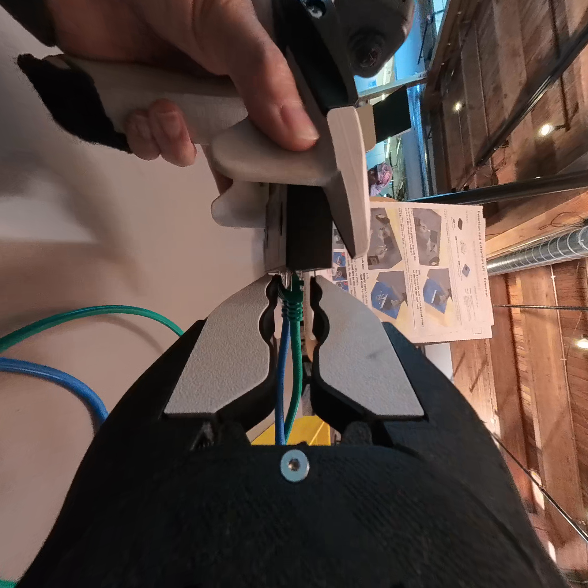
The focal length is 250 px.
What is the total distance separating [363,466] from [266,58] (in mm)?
125

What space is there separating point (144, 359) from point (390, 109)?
211.7cm

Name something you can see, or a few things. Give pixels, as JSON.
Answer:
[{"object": "green cord", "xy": [294, 321]}]

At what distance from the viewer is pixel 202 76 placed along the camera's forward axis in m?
0.12

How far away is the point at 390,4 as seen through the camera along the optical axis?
0.451ft

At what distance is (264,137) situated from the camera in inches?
3.76

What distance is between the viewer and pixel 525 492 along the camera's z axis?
4.41 m

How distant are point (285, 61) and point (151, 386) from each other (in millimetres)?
119

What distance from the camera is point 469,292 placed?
55.5 centimetres

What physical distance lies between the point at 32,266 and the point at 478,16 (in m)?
7.64

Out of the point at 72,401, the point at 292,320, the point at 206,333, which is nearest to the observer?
the point at 206,333

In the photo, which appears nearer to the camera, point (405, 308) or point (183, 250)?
point (183, 250)

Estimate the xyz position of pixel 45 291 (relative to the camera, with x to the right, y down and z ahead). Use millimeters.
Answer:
(-158, -2, 157)

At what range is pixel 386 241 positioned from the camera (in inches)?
19.79

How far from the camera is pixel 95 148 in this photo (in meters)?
0.20

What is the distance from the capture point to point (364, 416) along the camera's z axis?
64mm

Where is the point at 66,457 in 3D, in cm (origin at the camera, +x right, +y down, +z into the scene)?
(-14.8, 10.6, 16.0)

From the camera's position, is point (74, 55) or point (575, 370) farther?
point (575, 370)
